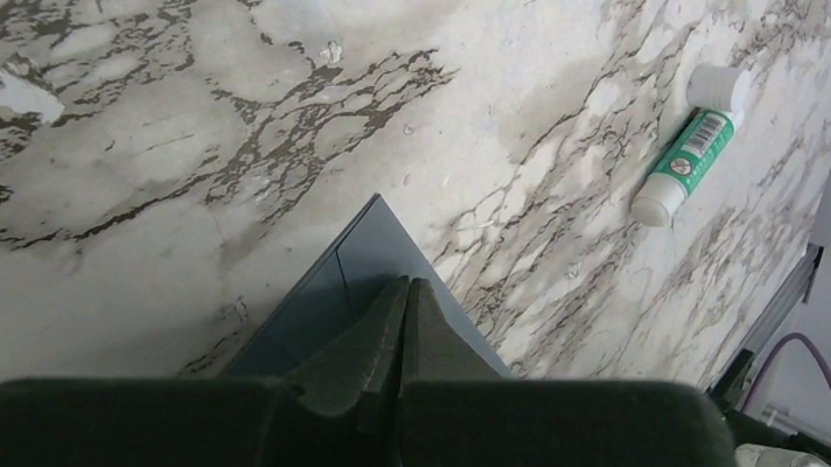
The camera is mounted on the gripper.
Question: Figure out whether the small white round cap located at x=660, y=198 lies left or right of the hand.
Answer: Right.

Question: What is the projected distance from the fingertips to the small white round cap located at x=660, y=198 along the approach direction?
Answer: 3.0 inches.

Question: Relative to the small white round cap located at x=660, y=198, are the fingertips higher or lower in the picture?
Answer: Lower.

